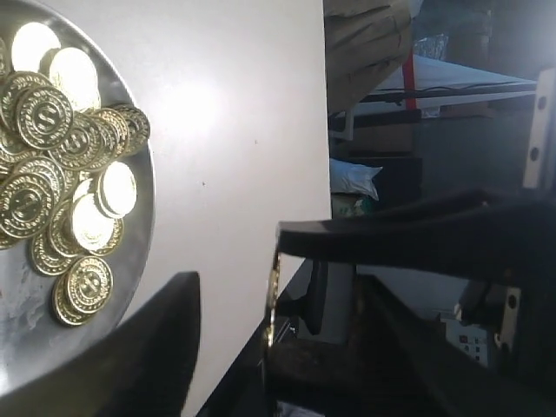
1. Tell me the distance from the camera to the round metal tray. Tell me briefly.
The round metal tray sits about 23.6 cm away.
